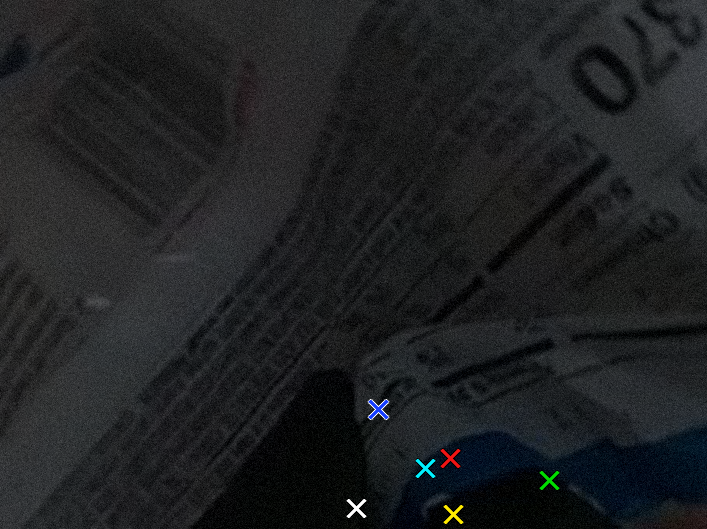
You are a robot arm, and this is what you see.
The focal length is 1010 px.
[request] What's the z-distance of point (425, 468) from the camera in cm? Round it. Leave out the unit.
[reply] 8
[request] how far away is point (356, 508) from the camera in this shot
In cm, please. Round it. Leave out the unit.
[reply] 8
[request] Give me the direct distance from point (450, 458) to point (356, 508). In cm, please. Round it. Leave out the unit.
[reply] 1
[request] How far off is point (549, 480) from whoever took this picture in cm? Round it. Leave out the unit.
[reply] 8
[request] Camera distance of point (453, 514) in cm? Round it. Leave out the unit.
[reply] 8
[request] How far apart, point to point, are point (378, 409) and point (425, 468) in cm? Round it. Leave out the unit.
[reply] 1
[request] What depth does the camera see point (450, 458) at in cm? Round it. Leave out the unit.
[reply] 8
